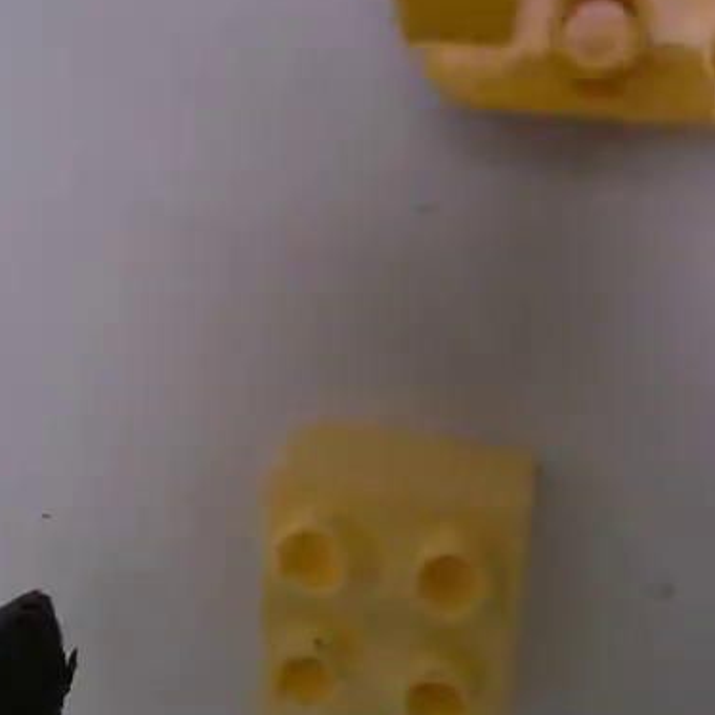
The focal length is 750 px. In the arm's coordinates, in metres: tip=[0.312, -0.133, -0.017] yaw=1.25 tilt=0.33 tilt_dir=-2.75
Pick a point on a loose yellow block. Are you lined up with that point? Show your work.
Loose yellow block: at (400, 633)
Going straight down, the gripper lands at: (429, 631)
Gap right in the image ≈ -0.002 m
Gap up in the image ≈ 0.003 m
Image right, in the arm's axes = (cos(yaw), sin(yaw)) = (cos(1.25), sin(1.25)) = (0.315, 0.949)
Image up, in the arm's axes = (-sin(yaw), cos(yaw)) = (-0.949, 0.315)
Move = gap right × image right + gap up × image up = -0.002 × (0.315, 0.949) + 0.003 × (-0.949, 0.315) = (-0.003, -0.001) m
Goal = tip + move = (0.312, -0.133) + (-0.003, -0.001) = (0.309, -0.134) m
Distance to move = √((-0.003)² + (-0.001)²) = 0.003 m
Lined up (within 0.02 m)? 0.003 < 0.02, so yes
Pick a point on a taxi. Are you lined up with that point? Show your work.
Taxi: at (679, 85)
Going straight down, the gripper lands at: (429, 631)
Gap right in the image ≈ 0.026 m
Gap up in the image ≈ 0.064 m
Image right, in the arm's axes = (cos(yaw), sin(yaw)) = (cos(1.25), sin(1.25)) = (0.315, 0.949)
Image up, in the arm's axes = (-sin(yaw), cos(yaw)) = (-0.949, 0.315)
Move = gap right × image right + gap up × image up = 0.026 × (0.315, 0.949) + 0.064 × (-0.949, 0.315) = (-0.053, 0.045) m
Goal = tip + move = (0.312, -0.133) + (-0.053, 0.045) = (0.259, -0.088) m
Distance to move = √((-0.053)² + 0.045²) = 0.070 m
Lined up (within 0.02 m)? 0.070 ≥ 0.02, so no
